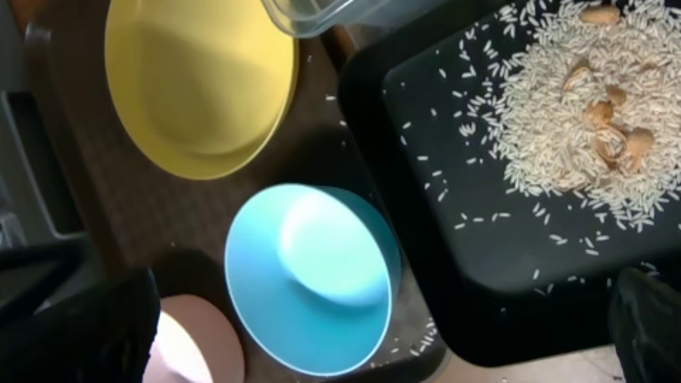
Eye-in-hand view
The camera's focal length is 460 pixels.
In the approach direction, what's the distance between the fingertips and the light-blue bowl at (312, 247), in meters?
0.192m
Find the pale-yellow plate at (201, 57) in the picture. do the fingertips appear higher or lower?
lower
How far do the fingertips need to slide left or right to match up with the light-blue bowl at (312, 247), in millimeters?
left 48mm
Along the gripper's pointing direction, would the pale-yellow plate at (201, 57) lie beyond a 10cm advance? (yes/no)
yes
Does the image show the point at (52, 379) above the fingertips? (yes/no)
no
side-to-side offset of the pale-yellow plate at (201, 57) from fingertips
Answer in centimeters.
left 13.6cm
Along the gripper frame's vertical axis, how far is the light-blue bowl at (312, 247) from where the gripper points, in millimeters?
down 134mm
